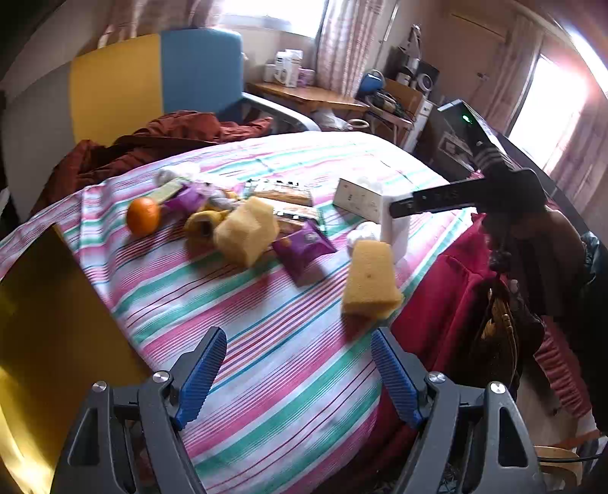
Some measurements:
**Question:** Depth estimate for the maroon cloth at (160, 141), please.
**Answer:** 43 cm

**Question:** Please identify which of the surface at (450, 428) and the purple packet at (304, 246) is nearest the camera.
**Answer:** the surface at (450, 428)

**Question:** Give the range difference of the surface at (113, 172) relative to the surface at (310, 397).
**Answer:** 18 cm

